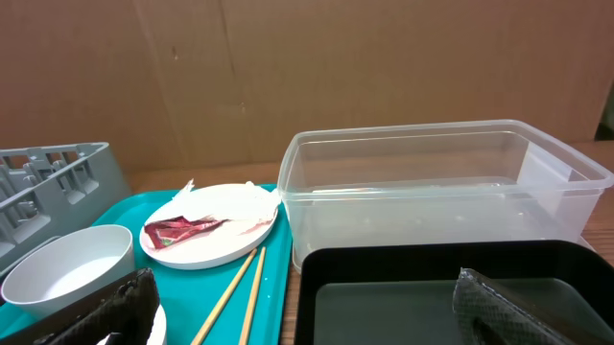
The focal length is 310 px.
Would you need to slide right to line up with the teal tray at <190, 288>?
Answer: No.
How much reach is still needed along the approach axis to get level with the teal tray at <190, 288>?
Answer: About 182 mm along the axis.
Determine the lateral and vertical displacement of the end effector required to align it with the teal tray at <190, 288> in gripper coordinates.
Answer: The gripper should go 126 mm left and 187 mm down.
